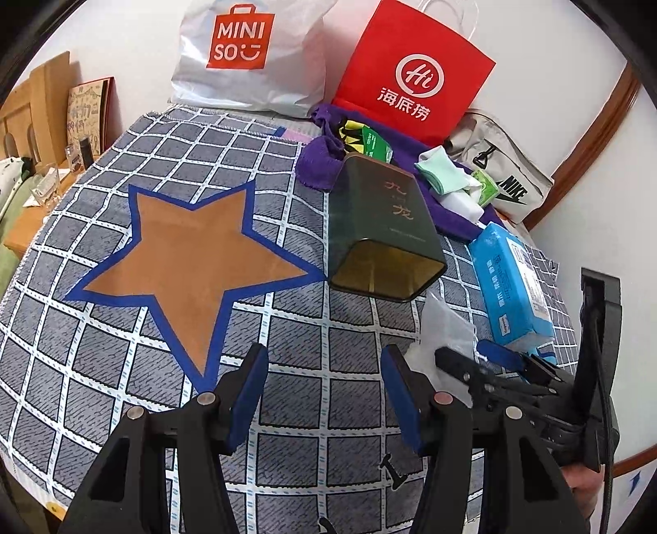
- What is the depth value of the surface at x=126, y=203? Tell me briefly.
- The surface at x=126, y=203 sits about 164 mm away.
- Measure how far the surface at x=281, y=366 and the surface at x=129, y=255 are from each other. Tell me briefly.
- I'd say 140 mm.
- From the camera, how far is the surface at x=401, y=253? Tell me briefly.
- 163 mm or so.
- What's the 3D distance the surface at x=401, y=253 to the surface at x=182, y=263? Tell me briefly.
- They're about 155 mm apart.
- Of the surface at x=281, y=366 and the surface at x=276, y=90, which sits deeper in the scene? Tell me briefly.
- The surface at x=276, y=90, I'd say.
- Quick sanity check: the surface at x=213, y=289 more than 100 mm out from the camera?
- Yes.
- what is distance of the surface at x=182, y=263 to the camera
Tell me briefly.
- 162 mm.
